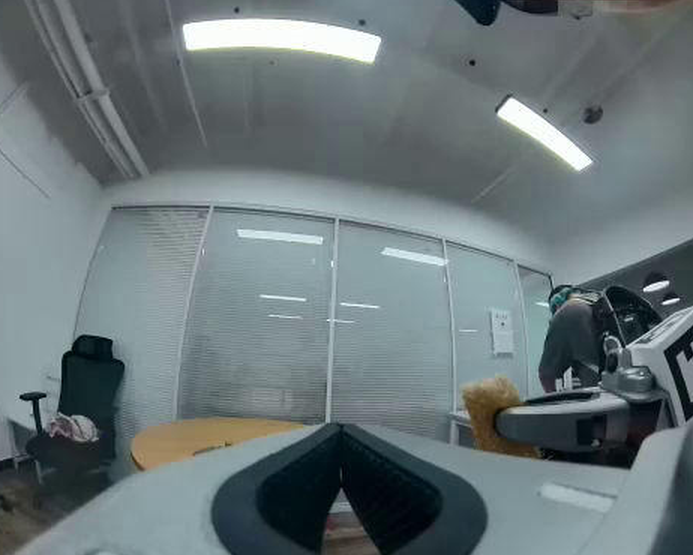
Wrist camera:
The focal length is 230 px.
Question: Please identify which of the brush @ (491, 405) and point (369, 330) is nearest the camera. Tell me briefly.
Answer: From the camera's viewpoint, the closer of the brush @ (491, 405) and point (369, 330) is the brush @ (491, 405).

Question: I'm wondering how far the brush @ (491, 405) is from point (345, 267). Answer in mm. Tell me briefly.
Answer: Measured in 3D, the distance from point (345, 267) to the brush @ (491, 405) is 1737 mm.

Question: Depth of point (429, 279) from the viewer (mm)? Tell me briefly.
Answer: Looking through the camera, point (429, 279) is about 2043 mm away.

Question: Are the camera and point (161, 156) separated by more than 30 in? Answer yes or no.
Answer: yes

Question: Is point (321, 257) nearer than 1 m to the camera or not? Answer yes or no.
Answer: no

